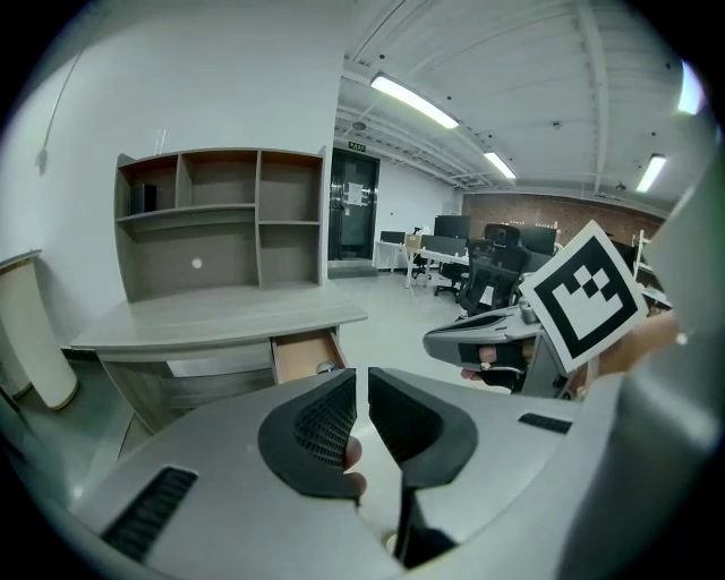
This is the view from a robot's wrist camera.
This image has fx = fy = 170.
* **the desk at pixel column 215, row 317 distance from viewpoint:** 15.8 inches
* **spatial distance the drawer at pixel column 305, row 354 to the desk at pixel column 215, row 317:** 11.4 inches
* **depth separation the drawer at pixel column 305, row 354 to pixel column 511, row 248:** 20.6 inches
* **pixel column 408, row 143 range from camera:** 105.6 inches
